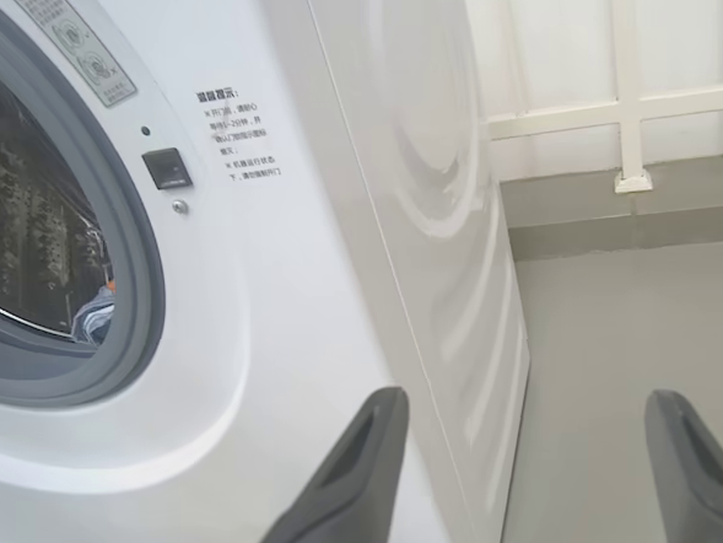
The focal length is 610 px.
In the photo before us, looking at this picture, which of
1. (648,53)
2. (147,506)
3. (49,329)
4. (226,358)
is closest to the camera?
(226,358)

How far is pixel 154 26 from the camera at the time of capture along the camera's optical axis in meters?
0.330

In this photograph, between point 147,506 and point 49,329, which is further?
point 49,329

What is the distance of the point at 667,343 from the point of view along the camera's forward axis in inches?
32.17

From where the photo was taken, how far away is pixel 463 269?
1.841ft

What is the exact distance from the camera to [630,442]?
674 mm

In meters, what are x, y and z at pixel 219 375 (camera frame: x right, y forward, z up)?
(-0.099, 0.455, -0.074)

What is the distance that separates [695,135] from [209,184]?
1.159 meters

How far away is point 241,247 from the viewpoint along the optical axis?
1.229 ft

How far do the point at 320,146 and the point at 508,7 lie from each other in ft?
3.102

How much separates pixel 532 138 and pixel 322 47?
997 mm

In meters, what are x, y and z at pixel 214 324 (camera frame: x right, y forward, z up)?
(-0.096, 0.435, -0.037)

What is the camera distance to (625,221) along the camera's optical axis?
1.076m

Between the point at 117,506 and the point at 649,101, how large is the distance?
1049 mm

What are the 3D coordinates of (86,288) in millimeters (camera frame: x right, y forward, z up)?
(-241, 614, -19)

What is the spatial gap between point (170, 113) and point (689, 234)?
962mm

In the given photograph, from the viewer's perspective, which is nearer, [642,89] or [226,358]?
[226,358]

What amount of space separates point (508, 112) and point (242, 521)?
96.7cm

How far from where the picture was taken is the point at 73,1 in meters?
0.358

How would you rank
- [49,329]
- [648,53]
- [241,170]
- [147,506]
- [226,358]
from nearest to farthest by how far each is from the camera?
1. [241,170]
2. [226,358]
3. [147,506]
4. [49,329]
5. [648,53]

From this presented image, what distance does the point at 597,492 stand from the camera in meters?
0.626

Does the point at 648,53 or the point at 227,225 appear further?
the point at 648,53

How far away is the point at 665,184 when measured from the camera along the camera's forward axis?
3.766 ft
